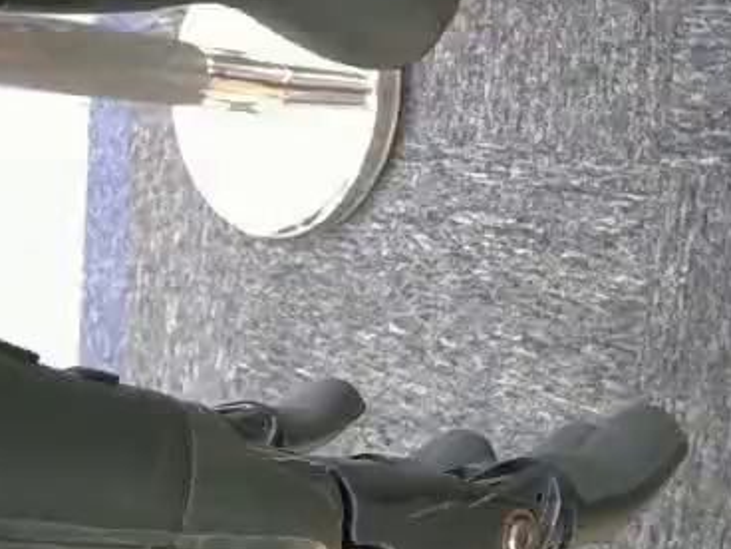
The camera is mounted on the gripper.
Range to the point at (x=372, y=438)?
Depth: 32.2in.
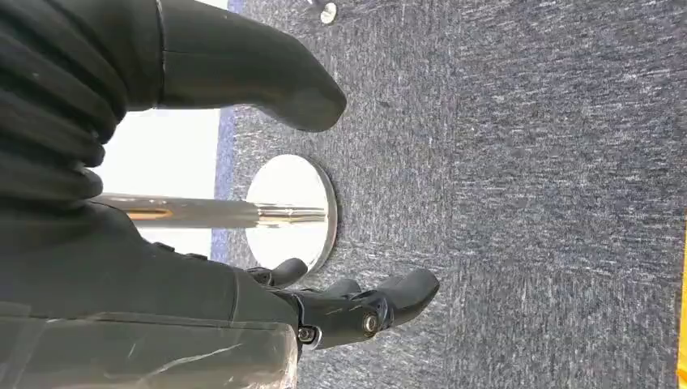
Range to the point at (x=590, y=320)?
Depth: 17.9in.
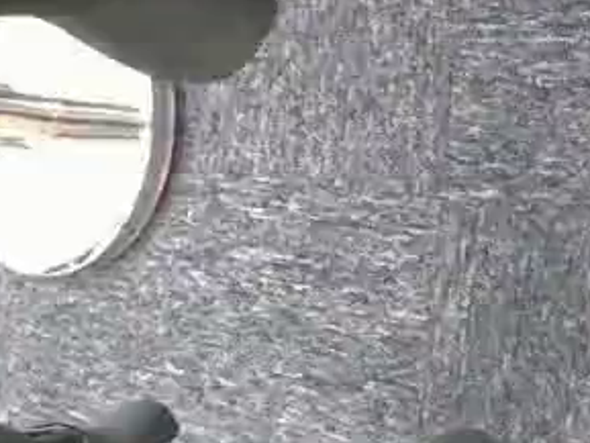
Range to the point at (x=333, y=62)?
Depth: 26.8in.
